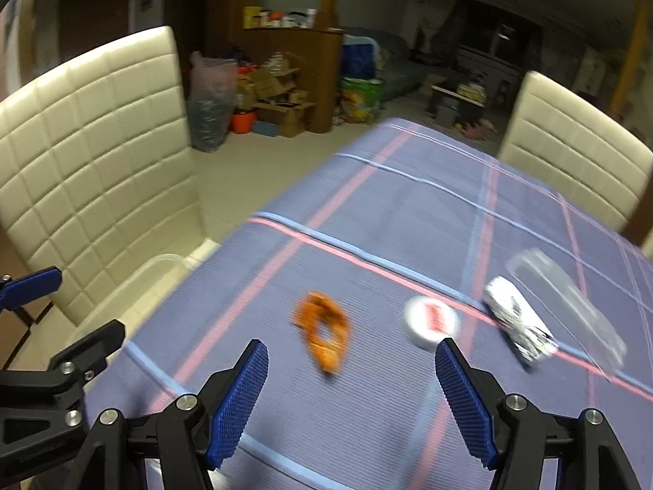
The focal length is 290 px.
Prompt: For my lab report, what is the width of the wrapper in millimeters? Answer in a sentence.
Response: The breadth of the wrapper is about 32 millimeters.

Prompt: Please tell me how long the wrapper is. I need it in millimeters. Answer in a sentence.
Response: The span of the wrapper along its longest direction is 50 millimeters.

